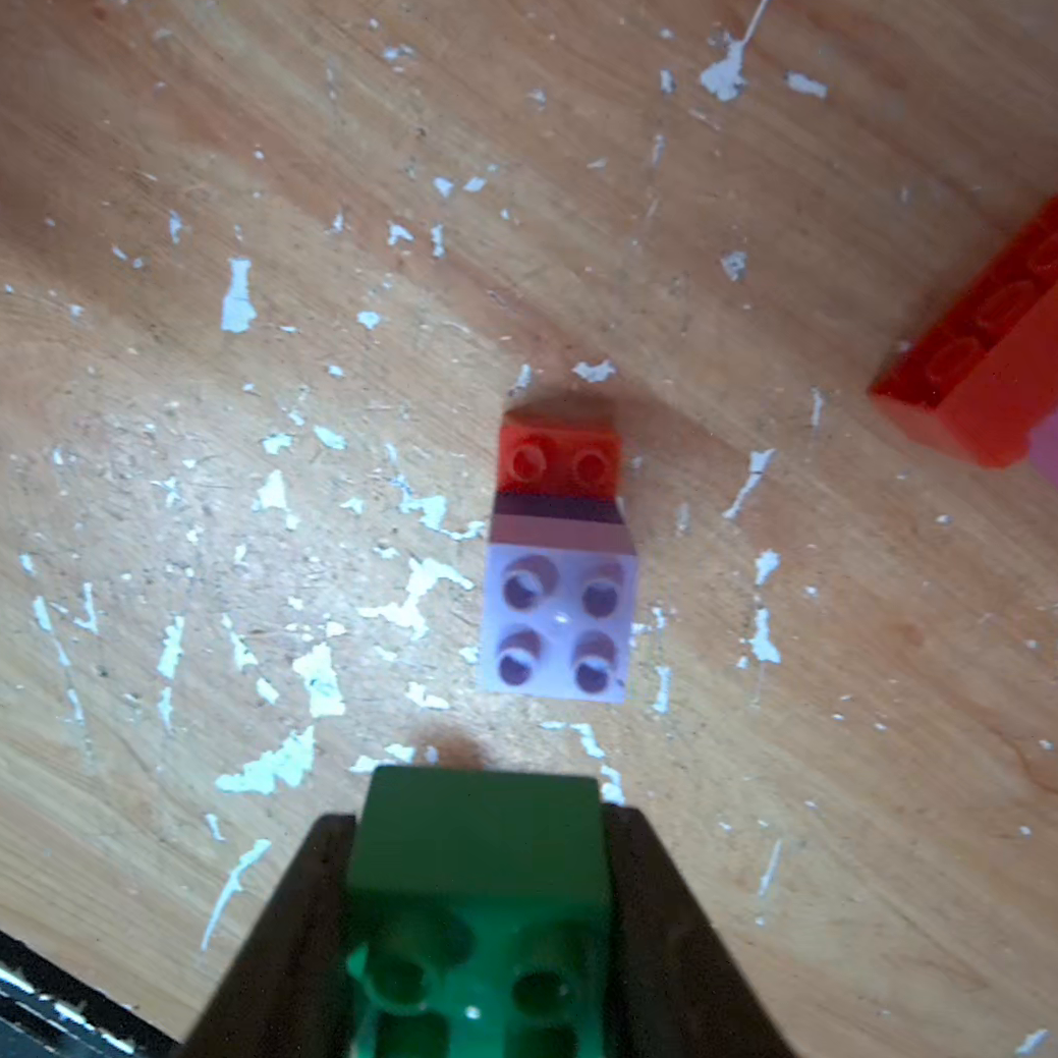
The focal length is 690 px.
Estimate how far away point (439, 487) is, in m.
0.200
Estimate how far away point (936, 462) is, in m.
0.189
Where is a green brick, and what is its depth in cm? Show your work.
Position in the image: (476, 887)
Edges: (346, 924), (608, 929)
Size in pixels = √((608 − 346)² + (929 − 924)²) = 262 px
Real size ≈ 2.7 cm
Distance from the camera = focal length × real size / size in pixels = 690 × 2.7 / 262 = 7.1 cm
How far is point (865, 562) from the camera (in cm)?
19.6
